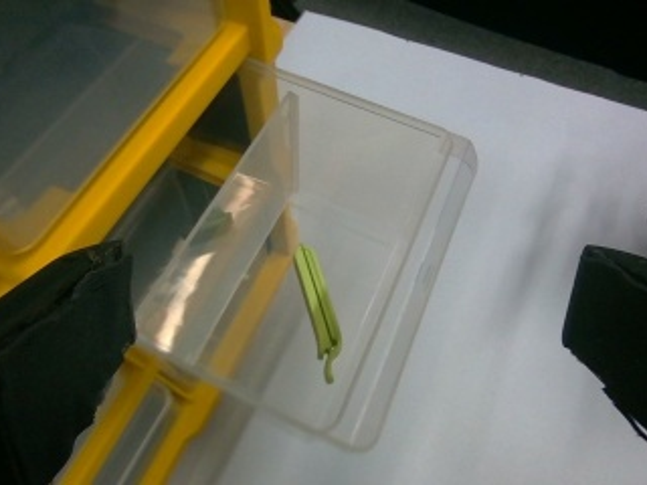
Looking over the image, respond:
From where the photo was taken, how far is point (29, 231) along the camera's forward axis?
0.117 m

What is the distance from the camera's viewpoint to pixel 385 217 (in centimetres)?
22.3

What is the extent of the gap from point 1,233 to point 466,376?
29.6cm

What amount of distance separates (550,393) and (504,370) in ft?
0.110

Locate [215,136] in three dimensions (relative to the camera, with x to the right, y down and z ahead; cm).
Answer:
(-6.0, -5.8, 23.9)

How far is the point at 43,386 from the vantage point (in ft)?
0.198

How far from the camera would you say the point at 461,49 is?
126.4cm

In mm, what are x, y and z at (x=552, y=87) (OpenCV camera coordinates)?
(235, -158, 455)

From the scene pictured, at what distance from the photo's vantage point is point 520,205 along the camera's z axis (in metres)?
0.388

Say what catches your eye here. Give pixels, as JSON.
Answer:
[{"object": "green clip", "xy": [318, 308]}]

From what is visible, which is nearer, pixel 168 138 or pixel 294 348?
pixel 168 138

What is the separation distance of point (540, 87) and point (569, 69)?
0.960 meters

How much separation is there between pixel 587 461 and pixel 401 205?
0.750 feet

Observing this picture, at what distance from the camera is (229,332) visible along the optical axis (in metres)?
0.300

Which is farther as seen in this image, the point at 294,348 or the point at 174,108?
the point at 294,348

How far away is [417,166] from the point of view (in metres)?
0.188

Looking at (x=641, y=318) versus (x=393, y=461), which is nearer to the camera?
(x=641, y=318)

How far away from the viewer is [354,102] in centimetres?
17.9
